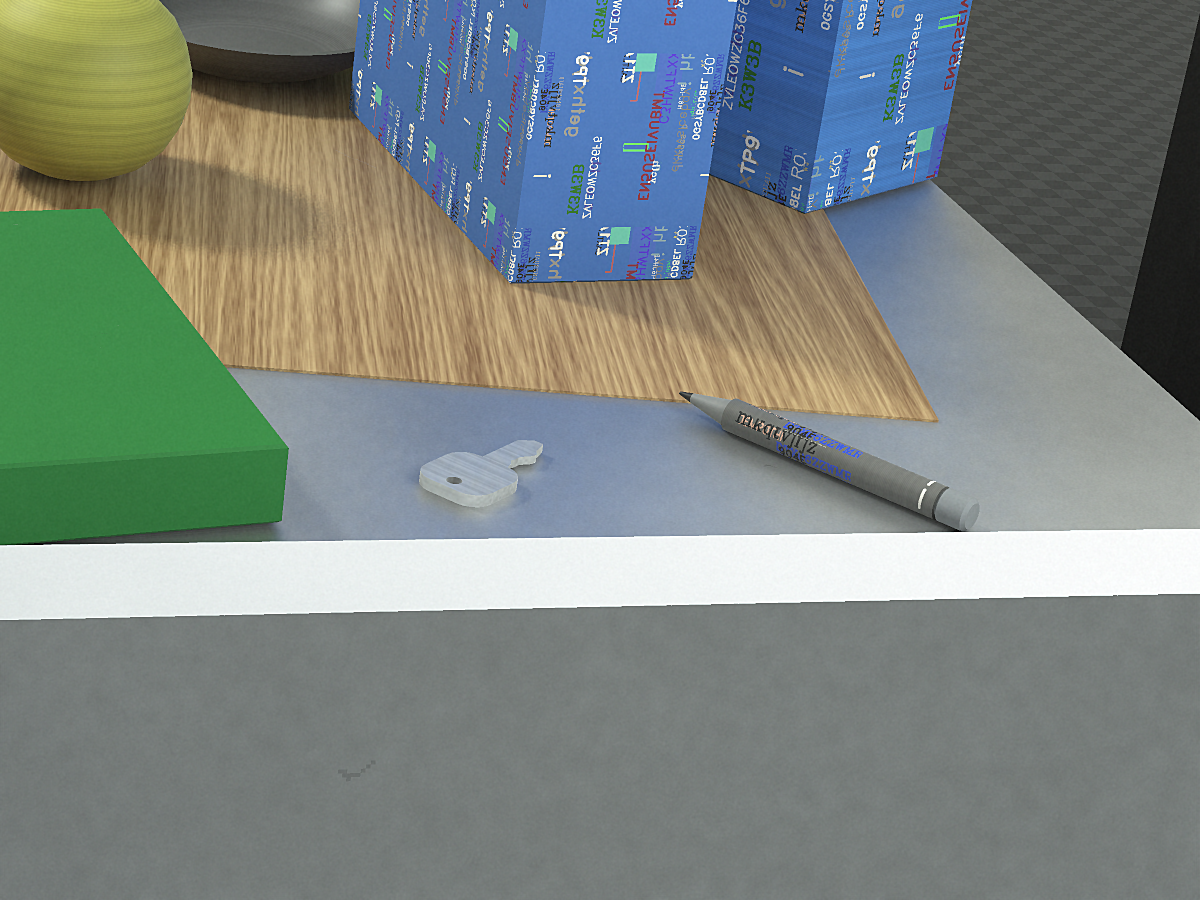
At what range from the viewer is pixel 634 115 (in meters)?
0.780

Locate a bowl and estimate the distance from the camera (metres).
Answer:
[270,35], 0.968 metres

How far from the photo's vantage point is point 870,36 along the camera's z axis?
2.858 ft

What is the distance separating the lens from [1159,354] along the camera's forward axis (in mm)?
2226

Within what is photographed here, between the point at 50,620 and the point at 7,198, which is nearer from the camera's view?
the point at 50,620

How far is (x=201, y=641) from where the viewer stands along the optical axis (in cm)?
34.6

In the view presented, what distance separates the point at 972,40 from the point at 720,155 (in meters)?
3.132

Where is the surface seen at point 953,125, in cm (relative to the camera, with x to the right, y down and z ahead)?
(46.5, -42.7, 354.7)

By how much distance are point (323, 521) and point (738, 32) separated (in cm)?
31.0

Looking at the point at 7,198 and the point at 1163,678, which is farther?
the point at 7,198

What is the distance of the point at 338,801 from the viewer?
1.192ft

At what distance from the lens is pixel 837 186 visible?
0.890 m

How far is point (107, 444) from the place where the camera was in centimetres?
60.9

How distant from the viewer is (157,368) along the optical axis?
2.136ft

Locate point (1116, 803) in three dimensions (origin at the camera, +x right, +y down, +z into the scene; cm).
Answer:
(7.7, 5.3, 40.4)

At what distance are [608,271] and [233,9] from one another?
0.812ft

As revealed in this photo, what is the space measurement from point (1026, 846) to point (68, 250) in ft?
1.269

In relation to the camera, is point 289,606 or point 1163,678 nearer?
point 289,606

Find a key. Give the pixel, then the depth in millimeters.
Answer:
[478, 474], 664 millimeters
